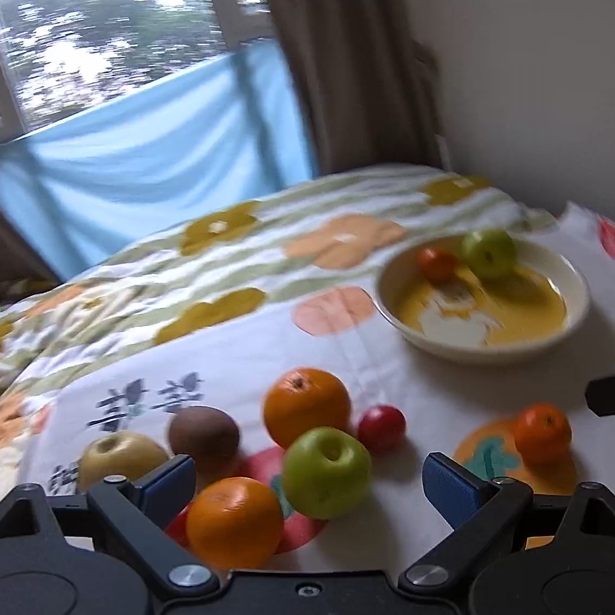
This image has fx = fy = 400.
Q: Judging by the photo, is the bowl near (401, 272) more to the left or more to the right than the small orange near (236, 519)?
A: right
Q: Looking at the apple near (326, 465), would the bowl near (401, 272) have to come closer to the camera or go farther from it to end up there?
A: closer
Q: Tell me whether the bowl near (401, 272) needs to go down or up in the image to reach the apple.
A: down
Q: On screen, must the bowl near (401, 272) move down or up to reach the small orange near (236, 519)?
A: down
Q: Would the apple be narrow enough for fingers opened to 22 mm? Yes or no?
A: no
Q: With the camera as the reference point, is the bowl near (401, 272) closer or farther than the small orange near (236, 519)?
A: farther
